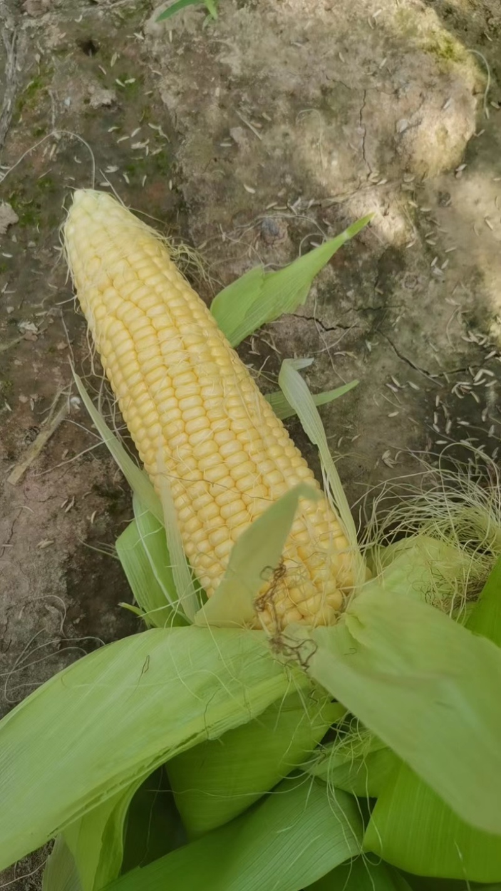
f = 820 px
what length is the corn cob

Approx. 7.0 inches

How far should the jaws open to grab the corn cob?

Approx. 1.9 inches

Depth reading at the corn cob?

Approx. 11.5 inches

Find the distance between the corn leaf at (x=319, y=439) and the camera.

Approx. 11.9 inches

